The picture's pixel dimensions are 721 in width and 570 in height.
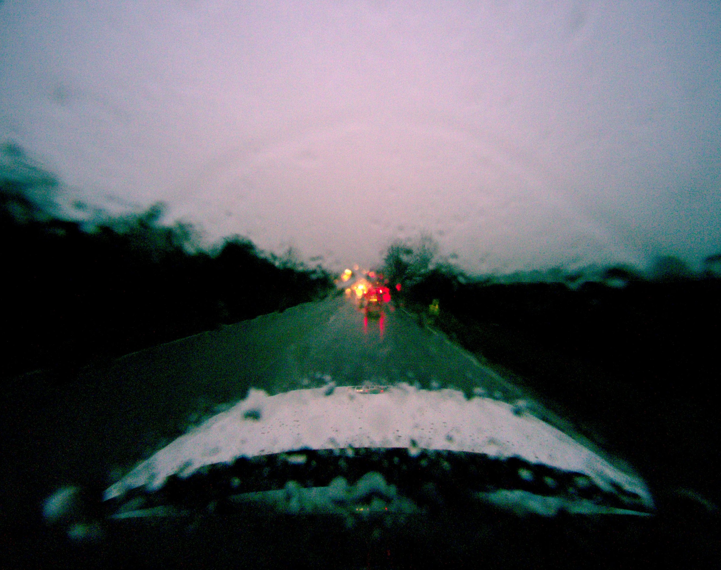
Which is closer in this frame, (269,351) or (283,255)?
(269,351)

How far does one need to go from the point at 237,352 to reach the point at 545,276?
11491 millimetres

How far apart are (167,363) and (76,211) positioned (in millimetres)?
9012

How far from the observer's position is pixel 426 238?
1324 inches

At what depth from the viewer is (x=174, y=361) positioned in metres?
5.75

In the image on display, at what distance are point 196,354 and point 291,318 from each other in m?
6.48

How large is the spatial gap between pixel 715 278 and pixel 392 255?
141ft

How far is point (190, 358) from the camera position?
5953 millimetres

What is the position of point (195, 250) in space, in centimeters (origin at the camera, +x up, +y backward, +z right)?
(195, -1641, -1032)

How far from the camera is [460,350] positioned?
20.5 feet

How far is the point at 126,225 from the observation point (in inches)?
549

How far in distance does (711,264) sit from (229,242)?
2672cm

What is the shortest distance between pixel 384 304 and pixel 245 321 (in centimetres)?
931

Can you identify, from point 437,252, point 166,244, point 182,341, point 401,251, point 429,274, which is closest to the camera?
point 182,341

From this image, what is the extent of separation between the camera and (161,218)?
1428cm

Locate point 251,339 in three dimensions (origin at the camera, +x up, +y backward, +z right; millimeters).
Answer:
(-1639, -7920, -3352)

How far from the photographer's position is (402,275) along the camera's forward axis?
4684 centimetres

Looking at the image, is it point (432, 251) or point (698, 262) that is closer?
point (698, 262)

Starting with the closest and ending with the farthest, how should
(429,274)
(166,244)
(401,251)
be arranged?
(166,244) < (429,274) < (401,251)

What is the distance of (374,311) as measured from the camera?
61.4 ft

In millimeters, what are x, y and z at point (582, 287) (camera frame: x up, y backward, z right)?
(-140, -8329, 6702)

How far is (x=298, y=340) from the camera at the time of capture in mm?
7628

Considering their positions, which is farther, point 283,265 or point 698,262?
point 283,265
